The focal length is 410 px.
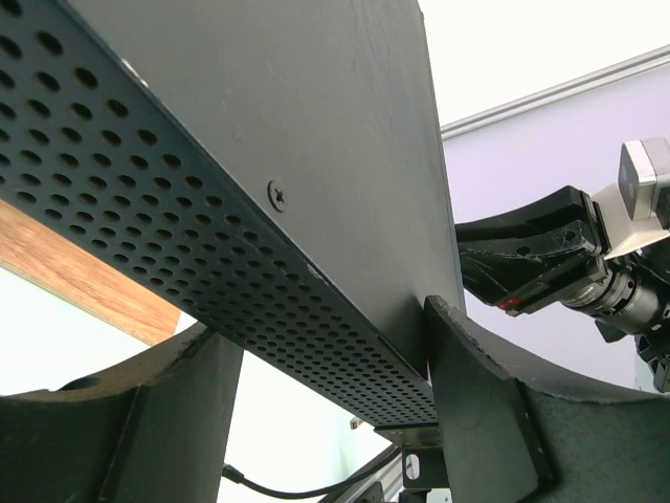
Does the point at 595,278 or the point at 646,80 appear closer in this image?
the point at 595,278

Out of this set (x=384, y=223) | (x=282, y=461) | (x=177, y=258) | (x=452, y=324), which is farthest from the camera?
(x=282, y=461)

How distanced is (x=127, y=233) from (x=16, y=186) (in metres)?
0.02

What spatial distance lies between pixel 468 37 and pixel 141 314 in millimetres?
820

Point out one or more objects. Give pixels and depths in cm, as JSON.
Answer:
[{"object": "perforated side panel", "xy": [210, 232], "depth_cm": 7.9}]

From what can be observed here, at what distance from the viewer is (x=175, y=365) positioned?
86 mm

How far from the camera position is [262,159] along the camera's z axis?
79 mm

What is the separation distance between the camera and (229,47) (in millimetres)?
78

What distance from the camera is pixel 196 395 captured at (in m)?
0.09

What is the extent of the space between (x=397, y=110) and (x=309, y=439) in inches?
21.38

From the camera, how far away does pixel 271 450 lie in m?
0.52

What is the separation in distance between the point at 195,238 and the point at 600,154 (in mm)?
1021

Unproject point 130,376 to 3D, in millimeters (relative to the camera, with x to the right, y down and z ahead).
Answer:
(-40, 23, 78)

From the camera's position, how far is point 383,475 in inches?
31.69

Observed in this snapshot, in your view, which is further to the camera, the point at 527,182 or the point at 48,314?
the point at 527,182

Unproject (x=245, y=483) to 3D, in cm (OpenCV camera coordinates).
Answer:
(-10.2, 25.1, 44.5)

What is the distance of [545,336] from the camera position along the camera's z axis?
86.4 cm

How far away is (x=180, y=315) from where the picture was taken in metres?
0.43
